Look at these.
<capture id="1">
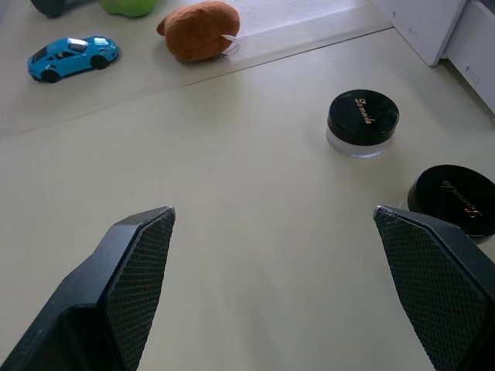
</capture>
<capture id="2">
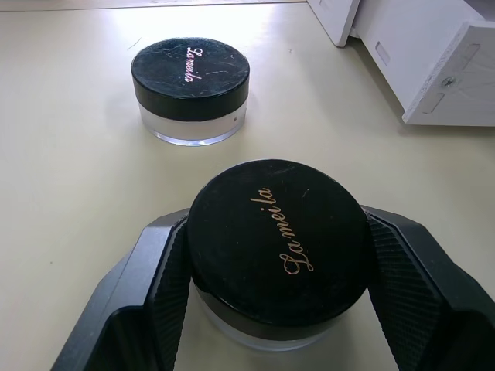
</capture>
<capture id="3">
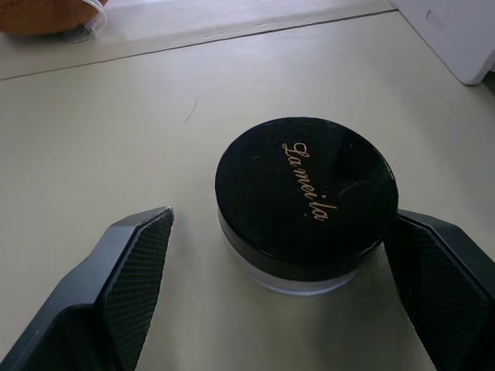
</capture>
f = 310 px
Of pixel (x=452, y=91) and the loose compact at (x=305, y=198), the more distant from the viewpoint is pixel (x=452, y=91).
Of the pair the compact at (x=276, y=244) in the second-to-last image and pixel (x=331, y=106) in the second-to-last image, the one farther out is pixel (x=331, y=106) in the second-to-last image.
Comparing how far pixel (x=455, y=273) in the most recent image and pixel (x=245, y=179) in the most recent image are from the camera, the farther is pixel (x=245, y=179) in the most recent image.
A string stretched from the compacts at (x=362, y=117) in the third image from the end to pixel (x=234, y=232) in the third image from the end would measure 13.0 cm.
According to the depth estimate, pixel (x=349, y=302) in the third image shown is 9.1 cm from the camera.
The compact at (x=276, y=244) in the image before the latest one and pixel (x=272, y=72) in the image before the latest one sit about 13.6 cm from each other.
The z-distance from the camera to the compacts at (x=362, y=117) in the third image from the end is 23.2 cm.
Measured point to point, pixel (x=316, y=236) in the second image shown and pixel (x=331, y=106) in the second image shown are 10.7 cm apart.
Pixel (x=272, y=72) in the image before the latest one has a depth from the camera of 18.4 cm.
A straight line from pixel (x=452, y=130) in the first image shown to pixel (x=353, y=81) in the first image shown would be 9.7 cm long.
